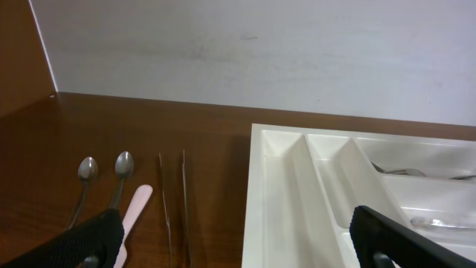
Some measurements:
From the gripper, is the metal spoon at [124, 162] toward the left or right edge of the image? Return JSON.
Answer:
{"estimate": "left"}
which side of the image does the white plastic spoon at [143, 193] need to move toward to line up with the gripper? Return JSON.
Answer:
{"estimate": "right"}
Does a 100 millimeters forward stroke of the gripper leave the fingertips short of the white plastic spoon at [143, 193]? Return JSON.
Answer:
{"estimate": true}
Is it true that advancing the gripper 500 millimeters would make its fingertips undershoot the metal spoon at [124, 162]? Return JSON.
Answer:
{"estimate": false}
